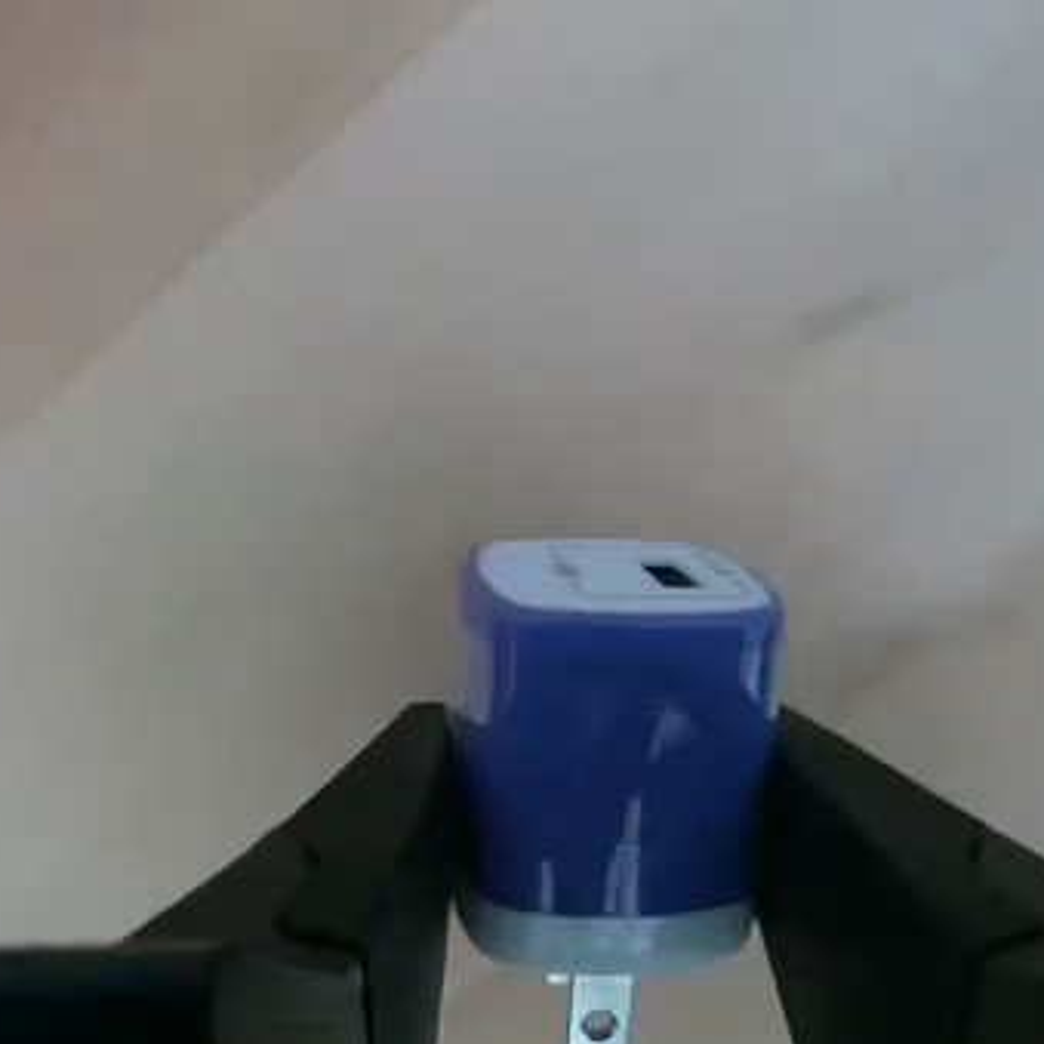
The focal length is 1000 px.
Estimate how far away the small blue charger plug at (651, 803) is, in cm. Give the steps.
Real size: about 2.6 cm
Endpoints: (468, 793), (757, 809)
Size in the image = sqrt((757 - 468)^2 + (809 - 793)^2) = 289 px
Depth = focal length * real size / size in the image = 1000 * 2.6 / 289 = 9.0 cm
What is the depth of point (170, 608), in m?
0.118
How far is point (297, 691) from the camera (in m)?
0.119
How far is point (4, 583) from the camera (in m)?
0.117
